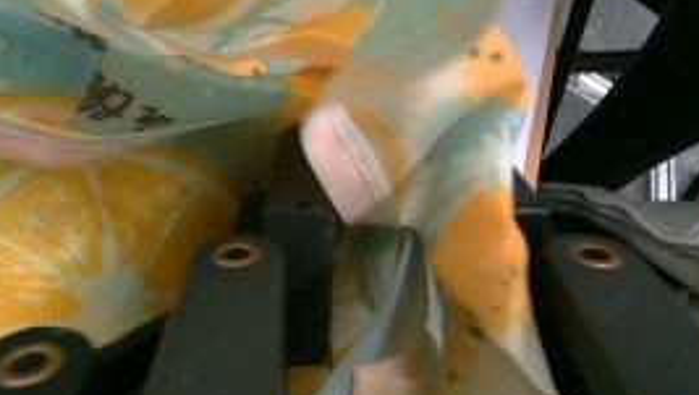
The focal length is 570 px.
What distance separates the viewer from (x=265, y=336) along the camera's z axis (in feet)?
0.210

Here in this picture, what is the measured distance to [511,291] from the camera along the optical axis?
0.076 m

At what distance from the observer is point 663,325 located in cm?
6.7

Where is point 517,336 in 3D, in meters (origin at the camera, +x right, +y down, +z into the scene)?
(0.021, 0.017, 0.073)

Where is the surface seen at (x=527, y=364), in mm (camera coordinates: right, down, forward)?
(22, 20, 72)

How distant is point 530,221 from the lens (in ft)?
0.291

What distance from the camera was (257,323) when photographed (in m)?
0.066

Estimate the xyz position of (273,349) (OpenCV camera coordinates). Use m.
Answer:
(-0.008, 0.016, 0.062)

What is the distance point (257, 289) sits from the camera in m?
0.073

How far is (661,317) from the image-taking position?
68mm

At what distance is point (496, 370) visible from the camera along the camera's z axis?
76mm

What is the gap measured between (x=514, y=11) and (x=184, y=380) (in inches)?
10.35

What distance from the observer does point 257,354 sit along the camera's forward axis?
6.1cm
